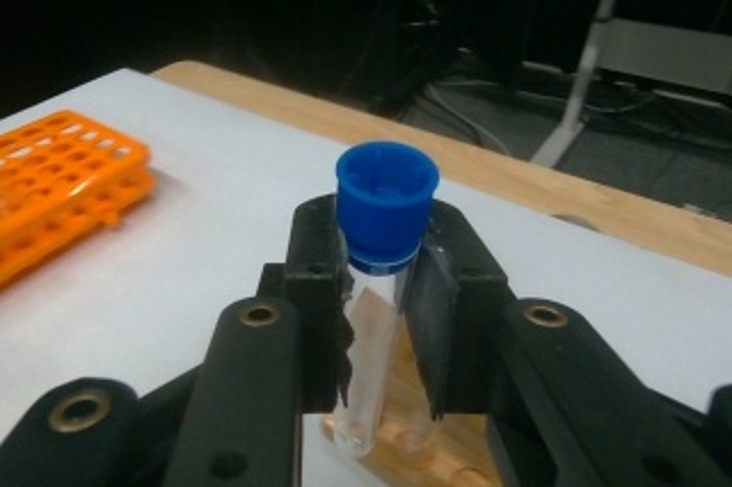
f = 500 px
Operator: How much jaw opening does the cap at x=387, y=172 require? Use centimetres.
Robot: The estimated width of the cap at x=387, y=172 is 1.3 centimeters.
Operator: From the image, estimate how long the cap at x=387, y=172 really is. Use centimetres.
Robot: At full length, the cap at x=387, y=172 measures close to 1.8 centimeters.
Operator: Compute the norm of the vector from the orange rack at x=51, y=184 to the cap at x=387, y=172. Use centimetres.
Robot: Straight-line distance, the orange rack at x=51, y=184 to the cap at x=387, y=172: 34.7 centimeters.
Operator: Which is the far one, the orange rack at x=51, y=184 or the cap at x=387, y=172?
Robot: Between the orange rack at x=51, y=184 and the cap at x=387, y=172, the more distant from the lens is the orange rack.
